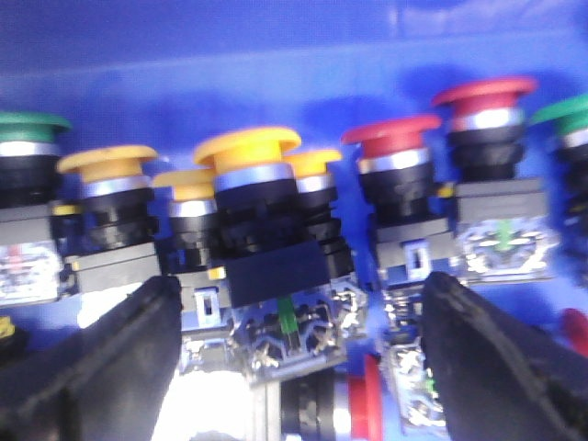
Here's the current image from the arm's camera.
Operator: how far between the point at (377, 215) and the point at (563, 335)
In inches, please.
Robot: Around 3.4 inches
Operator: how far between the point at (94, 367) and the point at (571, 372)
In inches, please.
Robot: Around 2.8 inches
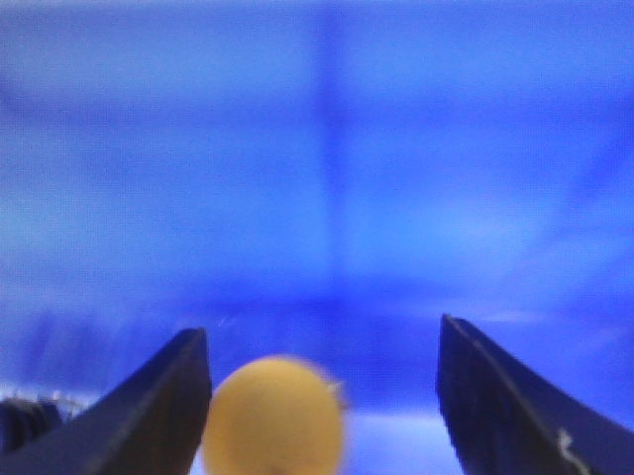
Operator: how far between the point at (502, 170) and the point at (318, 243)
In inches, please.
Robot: Around 2.7 inches
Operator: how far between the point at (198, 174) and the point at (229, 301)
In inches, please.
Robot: Around 4.0 inches
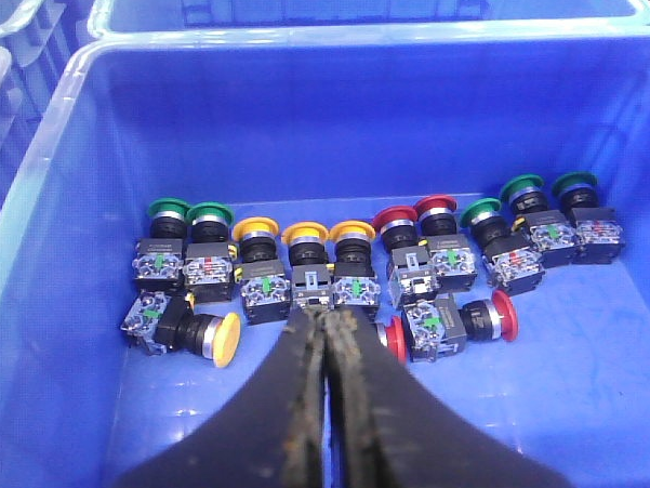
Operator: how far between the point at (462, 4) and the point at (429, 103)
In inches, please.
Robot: Around 13.8 inches
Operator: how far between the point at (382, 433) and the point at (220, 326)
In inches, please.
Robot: Around 12.3 inches
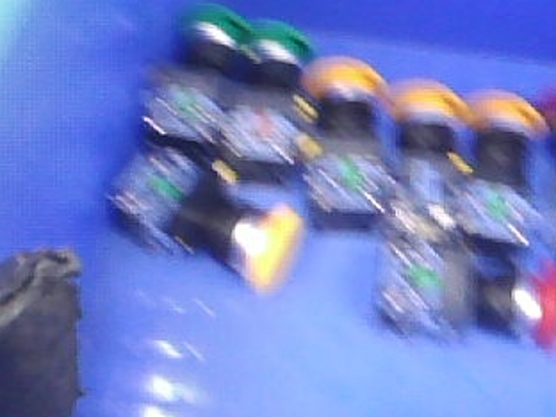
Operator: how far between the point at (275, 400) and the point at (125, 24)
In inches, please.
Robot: Around 6.6 inches
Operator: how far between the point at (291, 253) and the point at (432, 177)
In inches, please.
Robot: Around 2.8 inches
